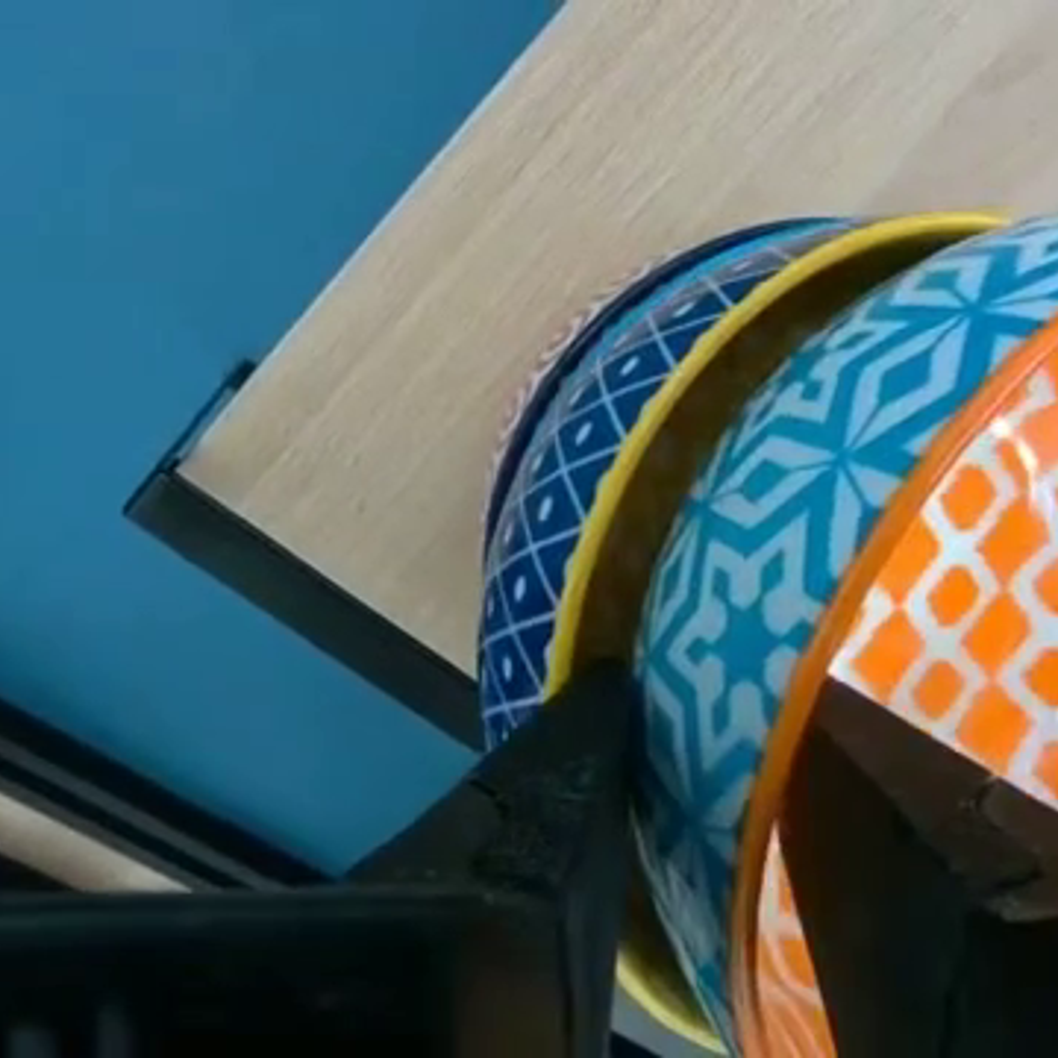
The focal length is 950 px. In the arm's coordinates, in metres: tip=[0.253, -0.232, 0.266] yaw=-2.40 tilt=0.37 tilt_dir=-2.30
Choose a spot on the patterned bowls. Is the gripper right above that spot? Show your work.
Patterned bowls: pixel (985, 559)
Going straight down, the gripper lands at: (471, 478)
Error right in the image ≈ 0.062 m
Error up in the image ≈ 0.003 m
Image right, in the arm's axes = (cos(yaw), sin(yaw)) = (cos(-2.40), sin(-2.40)) = (-0.737, -0.675)
Image up, in the arm's axes = (-sin(yaw), cos(yaw)) = (0.675, -0.737)
Move = error right × image right + error up × image up = 0.062 × (-0.737, -0.675) + 0.003 × (0.675, -0.737) = (-0.044, -0.044) m
Goal = tip + move = (0.253, -0.232) + (-0.044, -0.044) = (0.209, -0.276) m
Length of the move = √((-0.044)² + (-0.044)²) = 0.062 m
Lined up (within 0.02 m)? 0.062 ≥ 0.02, so no
